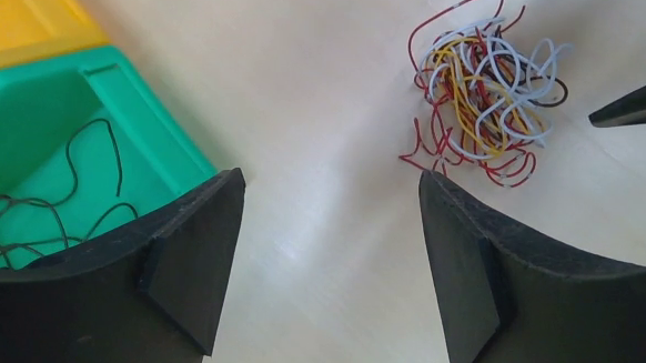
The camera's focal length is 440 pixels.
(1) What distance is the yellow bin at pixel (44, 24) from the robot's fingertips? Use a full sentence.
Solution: Right now, the yellow bin at pixel (44, 24) is 0.220 metres from the gripper tips.
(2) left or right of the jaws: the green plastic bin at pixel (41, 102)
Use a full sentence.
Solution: To reach the green plastic bin at pixel (41, 102), the hand has to go left.
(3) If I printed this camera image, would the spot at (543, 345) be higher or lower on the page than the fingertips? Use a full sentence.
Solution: The spot at (543, 345) is lower in the camera image.
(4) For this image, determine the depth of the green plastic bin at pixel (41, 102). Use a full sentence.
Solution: The photo places the green plastic bin at pixel (41, 102) at a depth of 0.251 metres.
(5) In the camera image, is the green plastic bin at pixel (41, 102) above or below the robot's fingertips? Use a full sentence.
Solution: In the camera image, the green plastic bin at pixel (41, 102) is above the robot's fingertips.
